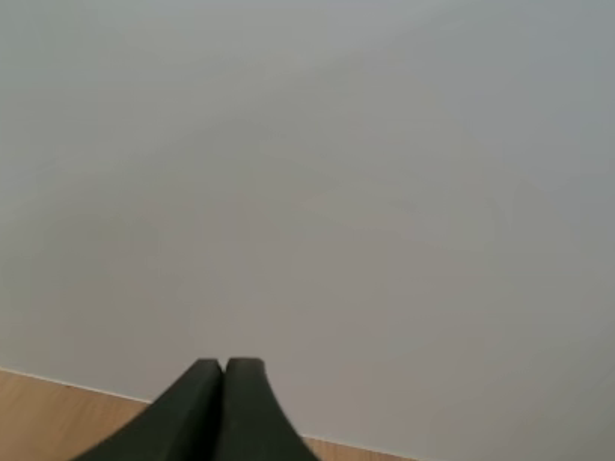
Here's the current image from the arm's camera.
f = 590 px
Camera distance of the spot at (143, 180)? 39.9 cm
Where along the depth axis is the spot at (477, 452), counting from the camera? 47.8 cm
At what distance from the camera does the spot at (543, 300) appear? 41.5 cm
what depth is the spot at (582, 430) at 46.2 cm
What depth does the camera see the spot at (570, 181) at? 37.7 cm
